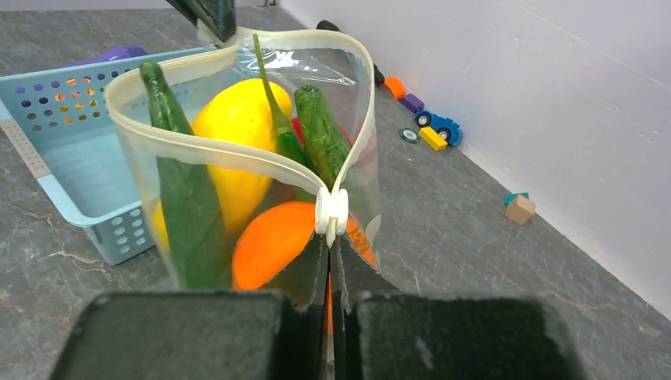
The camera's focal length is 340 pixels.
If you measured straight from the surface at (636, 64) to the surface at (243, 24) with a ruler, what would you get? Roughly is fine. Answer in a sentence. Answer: The Euclidean distance from the surface at (636, 64) to the surface at (243, 24) measures 0.69 m.
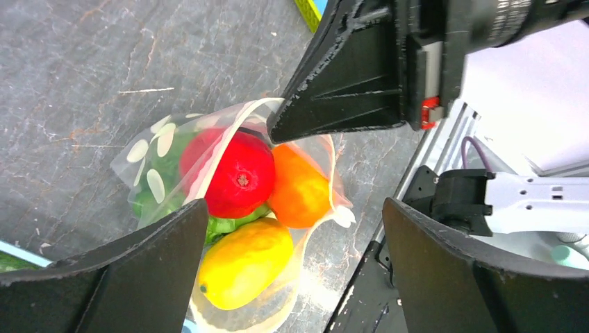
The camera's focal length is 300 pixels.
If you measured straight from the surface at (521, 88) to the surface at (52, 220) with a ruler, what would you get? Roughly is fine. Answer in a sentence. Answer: The Euclidean distance from the surface at (521, 88) to the surface at (52, 220) measures 0.75 m.
